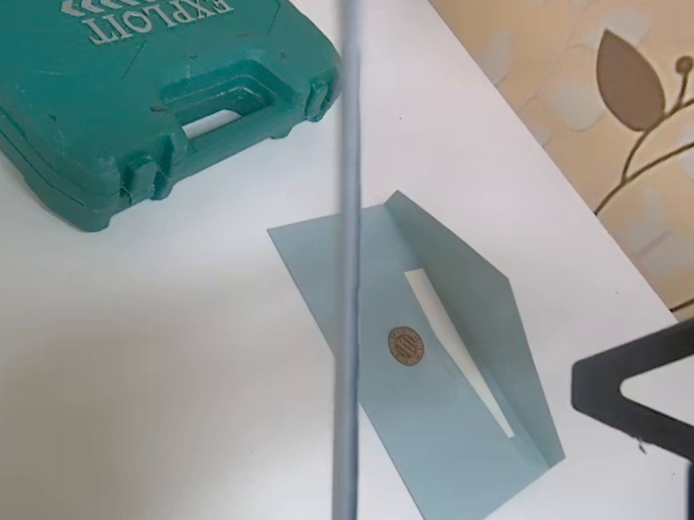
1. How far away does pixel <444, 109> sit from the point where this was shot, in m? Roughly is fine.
0.60
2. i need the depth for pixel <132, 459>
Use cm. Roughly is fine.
28
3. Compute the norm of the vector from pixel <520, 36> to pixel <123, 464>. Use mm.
657
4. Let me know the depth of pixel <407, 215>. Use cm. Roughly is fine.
45
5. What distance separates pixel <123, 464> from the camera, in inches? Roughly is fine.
11
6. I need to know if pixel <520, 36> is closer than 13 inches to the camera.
No.
